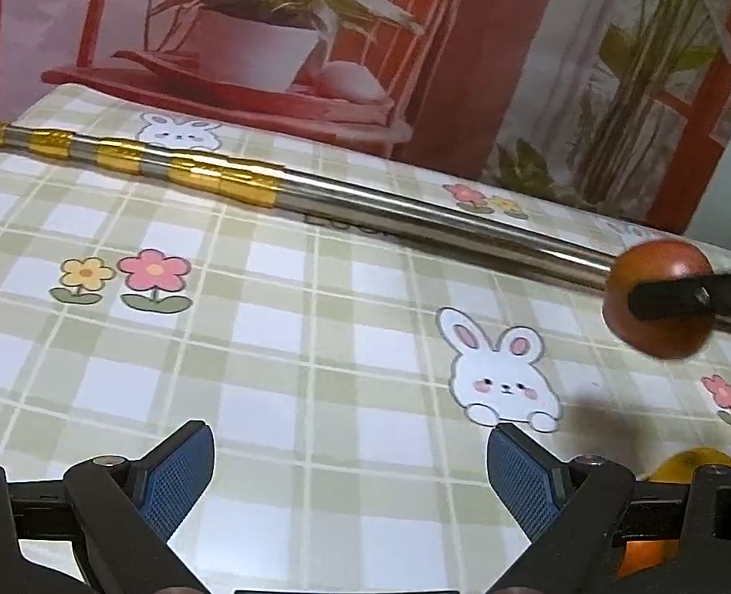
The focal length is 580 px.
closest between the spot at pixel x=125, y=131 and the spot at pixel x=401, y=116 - The spot at pixel x=125, y=131
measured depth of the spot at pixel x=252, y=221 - 367 millimetres
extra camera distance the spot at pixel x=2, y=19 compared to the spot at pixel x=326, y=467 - 286 millimetres
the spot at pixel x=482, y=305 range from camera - 366 millimetres
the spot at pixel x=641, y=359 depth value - 373 millimetres
